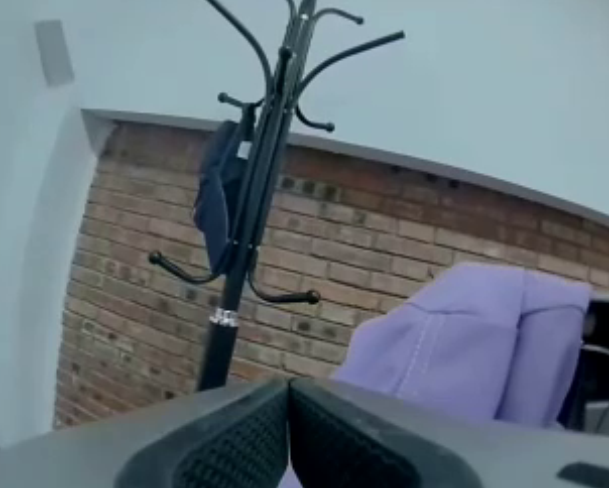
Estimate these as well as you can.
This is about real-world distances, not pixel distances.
How much distance lies between the spot at (349, 436) and the spot at (333, 420), point to point?

About 0.8 cm, straight-line.

In the actual world, the spot at (281, 261) is how far from the spot at (230, 396)?

About 80.5 cm apart.

does the spot at (281, 261) exceed 38 cm in distance from the camera
Yes or no?

yes

Is it the spot at (259, 75) or the spot at (333, 420) that's farther from the camera?

That would be the spot at (259, 75).

Based on this photo, what's the distance between the spot at (214, 124) and the spot at (259, 75)?

That's roughly 18.9 cm.

